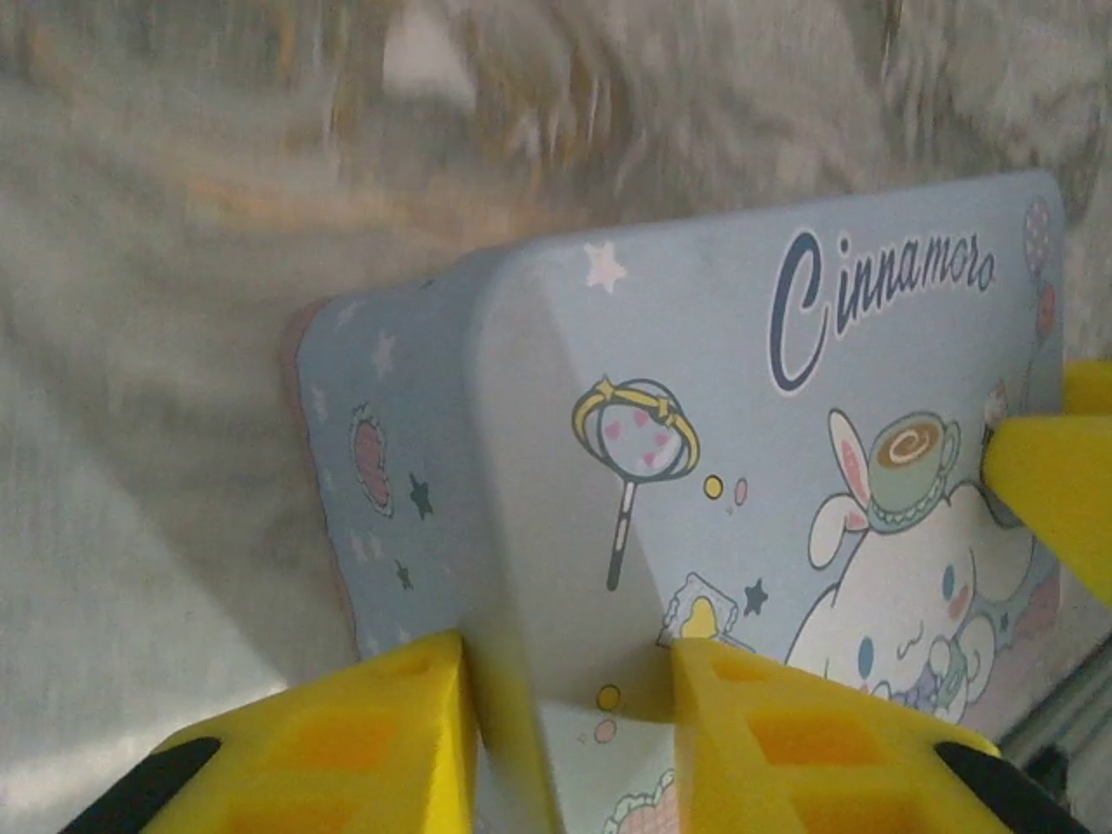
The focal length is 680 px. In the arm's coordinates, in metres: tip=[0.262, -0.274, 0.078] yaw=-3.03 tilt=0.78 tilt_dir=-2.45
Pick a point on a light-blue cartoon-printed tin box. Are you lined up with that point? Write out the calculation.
Light-blue cartoon-printed tin box: at (596, 447)
Where the gripper would land, going straight down: (574, 674)
Error right in the picture ≈ -0.004 m
Error up in the picture ≈ 0.032 m
Picture right, in the arm's axes = (cos(yaw), sin(yaw)) = (cos(-3.03), sin(-3.03)) = (-0.994, -0.111)
Picture up, in the arm's axes = (-sin(yaw), cos(yaw)) = (0.111, -0.994)
Move = error right · picture right + error up · picture up = -0.004 · (-0.994, -0.111) + 0.032 · (0.111, -0.994) = (0.008, -0.031) m
Target = tip + move = (0.262, -0.274) + (0.008, -0.031) = (0.270, -0.305) m
Length of the move = √(0.008² + (-0.031)²) = 0.032 m
Lined up (within 0.02 m)? 0.032 ≥ 0.02, so no
